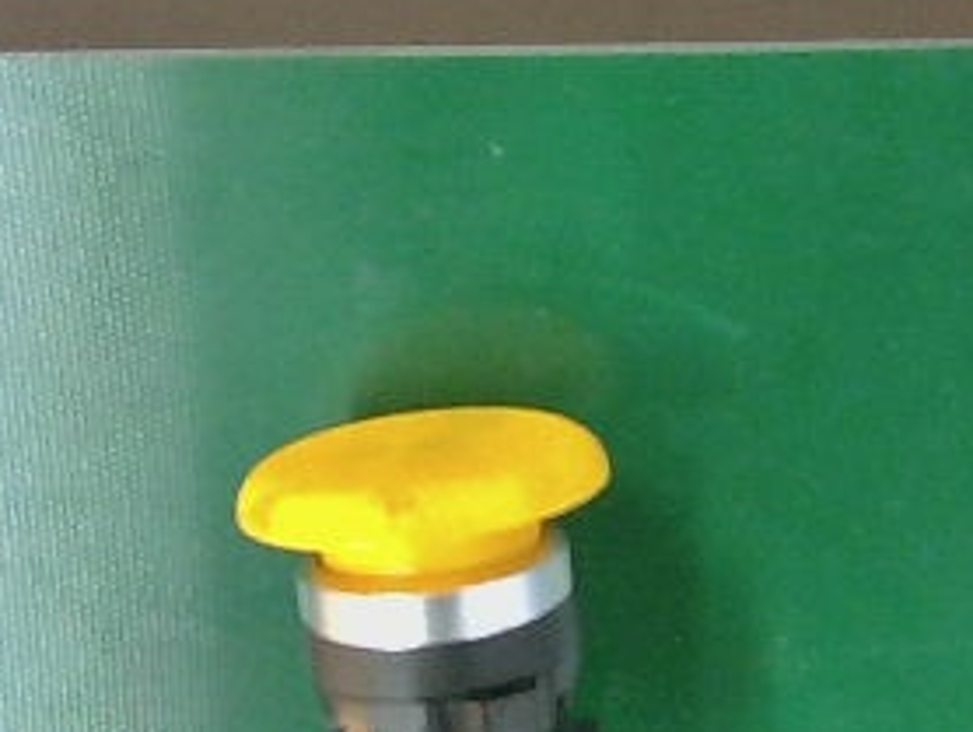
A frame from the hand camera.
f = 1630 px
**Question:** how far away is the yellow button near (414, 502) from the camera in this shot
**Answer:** 16.4 cm or so.

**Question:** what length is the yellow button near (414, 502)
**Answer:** My estimate is 3.7 cm.

